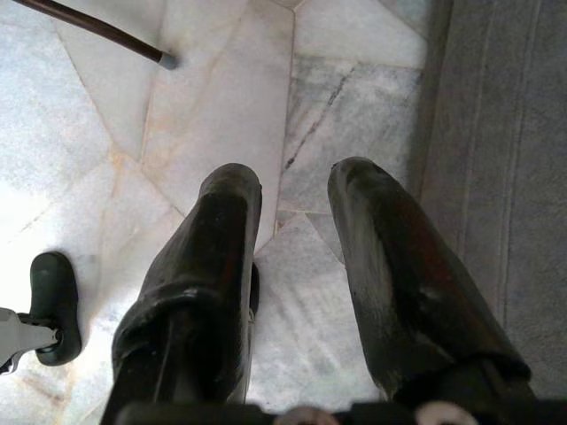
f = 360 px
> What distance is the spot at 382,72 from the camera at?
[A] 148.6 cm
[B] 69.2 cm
[B]
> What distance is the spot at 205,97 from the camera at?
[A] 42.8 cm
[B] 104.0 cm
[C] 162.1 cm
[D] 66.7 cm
[D]
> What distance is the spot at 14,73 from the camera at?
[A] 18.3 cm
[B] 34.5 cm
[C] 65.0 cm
[C]
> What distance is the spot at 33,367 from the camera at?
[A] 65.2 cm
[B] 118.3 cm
[A]
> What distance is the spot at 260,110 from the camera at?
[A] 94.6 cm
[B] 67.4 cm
[B]
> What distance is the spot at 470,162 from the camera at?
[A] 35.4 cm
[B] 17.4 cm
[A]
